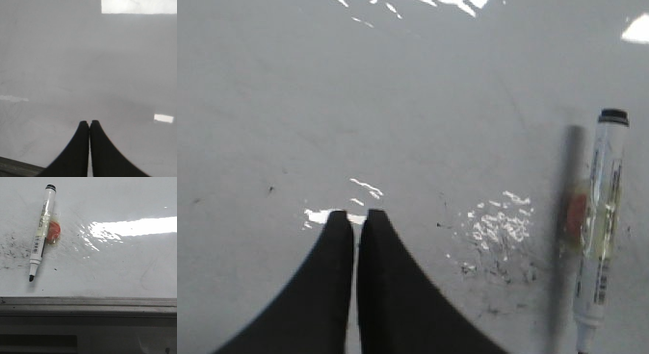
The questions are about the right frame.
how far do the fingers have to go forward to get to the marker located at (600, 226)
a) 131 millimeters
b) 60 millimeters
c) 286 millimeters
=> a)
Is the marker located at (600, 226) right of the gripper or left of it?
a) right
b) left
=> a)
